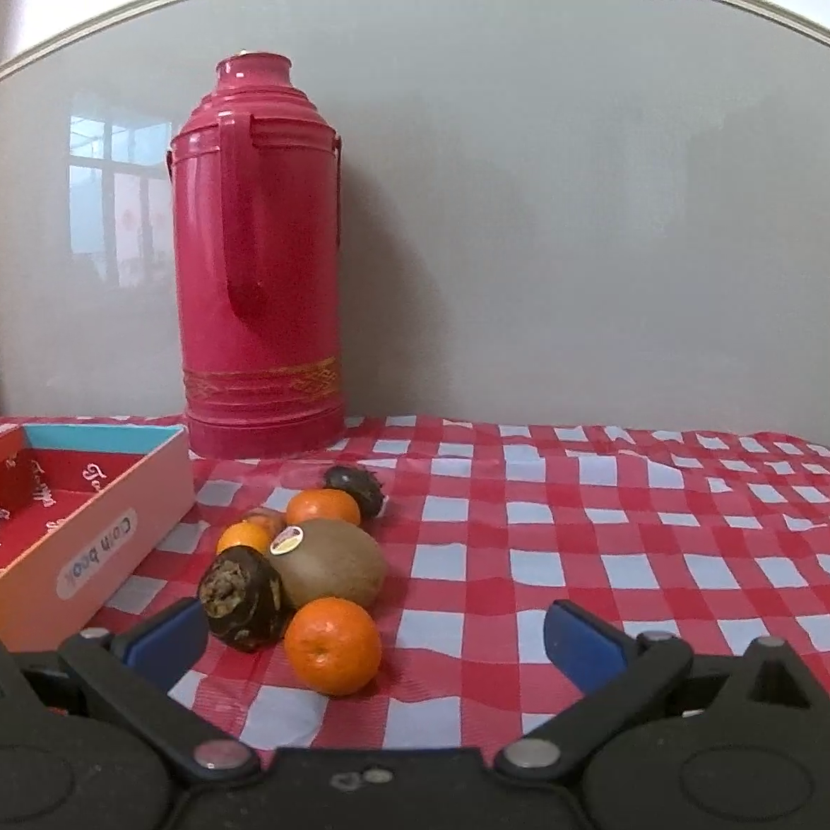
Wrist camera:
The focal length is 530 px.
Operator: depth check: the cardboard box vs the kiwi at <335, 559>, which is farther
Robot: When the cardboard box and the kiwi at <335, 559> are compared by camera distance, the farther is the cardboard box.
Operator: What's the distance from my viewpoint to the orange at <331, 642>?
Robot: The image puts the orange at <331, 642> at a depth of 0.193 m.
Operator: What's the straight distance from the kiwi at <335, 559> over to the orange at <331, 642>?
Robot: The 3D distance between the kiwi at <335, 559> and the orange at <331, 642> comes to 0.050 m.
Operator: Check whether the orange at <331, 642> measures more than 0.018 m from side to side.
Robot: Yes.
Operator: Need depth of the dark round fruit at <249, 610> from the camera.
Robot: From the look of it, the dark round fruit at <249, 610> is 0.219 m from the camera.
